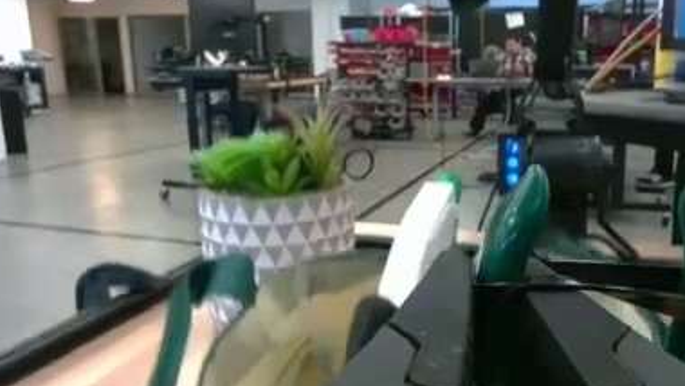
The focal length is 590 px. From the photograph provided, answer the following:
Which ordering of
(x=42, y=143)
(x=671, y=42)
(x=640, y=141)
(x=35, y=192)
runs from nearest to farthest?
1. (x=671, y=42)
2. (x=640, y=141)
3. (x=35, y=192)
4. (x=42, y=143)

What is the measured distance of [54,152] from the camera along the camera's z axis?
236.70 inches

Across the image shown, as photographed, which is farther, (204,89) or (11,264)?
(204,89)

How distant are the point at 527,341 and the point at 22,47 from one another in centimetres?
694.7

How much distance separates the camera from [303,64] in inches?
225.21

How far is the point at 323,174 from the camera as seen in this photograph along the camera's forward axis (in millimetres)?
499

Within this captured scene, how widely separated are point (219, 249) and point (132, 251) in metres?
3.132

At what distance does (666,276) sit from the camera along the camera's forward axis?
10.6cm

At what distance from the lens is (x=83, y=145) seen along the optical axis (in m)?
6.182

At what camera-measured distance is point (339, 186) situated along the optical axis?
19.85 inches

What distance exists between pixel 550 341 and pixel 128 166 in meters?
5.670

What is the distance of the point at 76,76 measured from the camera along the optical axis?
669.8 centimetres

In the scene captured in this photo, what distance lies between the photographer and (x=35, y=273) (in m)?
3.196

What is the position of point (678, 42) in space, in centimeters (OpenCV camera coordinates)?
(47.3, -21.3, 75.3)

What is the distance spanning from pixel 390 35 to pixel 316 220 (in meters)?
5.479

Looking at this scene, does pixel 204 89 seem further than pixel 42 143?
No

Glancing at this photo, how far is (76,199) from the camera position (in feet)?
14.837

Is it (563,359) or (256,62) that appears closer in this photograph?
(563,359)

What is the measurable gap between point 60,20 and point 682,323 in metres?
7.301

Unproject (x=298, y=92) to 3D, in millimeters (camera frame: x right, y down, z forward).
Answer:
(-374, -906, 5380)

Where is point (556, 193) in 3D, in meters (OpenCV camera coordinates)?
(0.207, 0.001, 0.540)

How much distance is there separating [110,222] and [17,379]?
3.639 metres

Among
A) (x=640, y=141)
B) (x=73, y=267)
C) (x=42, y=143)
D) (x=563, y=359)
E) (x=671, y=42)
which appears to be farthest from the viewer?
(x=42, y=143)
